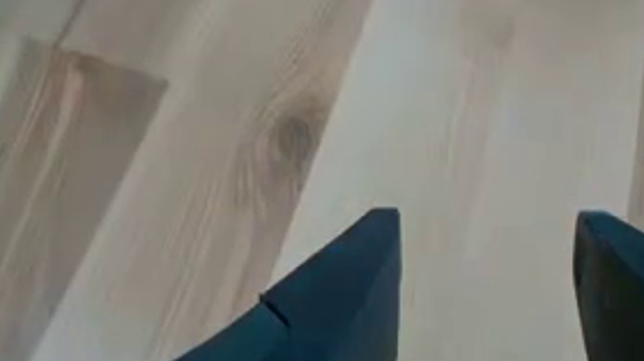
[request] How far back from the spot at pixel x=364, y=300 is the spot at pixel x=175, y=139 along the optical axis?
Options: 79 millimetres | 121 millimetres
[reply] 121 millimetres
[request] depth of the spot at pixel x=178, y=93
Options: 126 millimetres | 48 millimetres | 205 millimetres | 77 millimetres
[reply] 205 millimetres
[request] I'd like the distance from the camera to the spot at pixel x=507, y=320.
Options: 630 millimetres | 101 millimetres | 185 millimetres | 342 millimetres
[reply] 185 millimetres
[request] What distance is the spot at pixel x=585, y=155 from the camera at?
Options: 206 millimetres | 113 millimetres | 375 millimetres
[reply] 206 millimetres
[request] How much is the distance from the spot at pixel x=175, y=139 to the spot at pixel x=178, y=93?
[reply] 14 millimetres.
